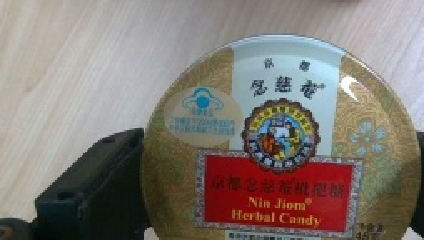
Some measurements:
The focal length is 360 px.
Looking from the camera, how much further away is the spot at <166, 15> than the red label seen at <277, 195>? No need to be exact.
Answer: 0.17m.
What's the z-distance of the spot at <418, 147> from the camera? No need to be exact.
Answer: 0.08m.
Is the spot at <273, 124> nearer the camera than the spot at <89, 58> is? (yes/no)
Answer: Yes.
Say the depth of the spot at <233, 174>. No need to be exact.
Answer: 0.09m.
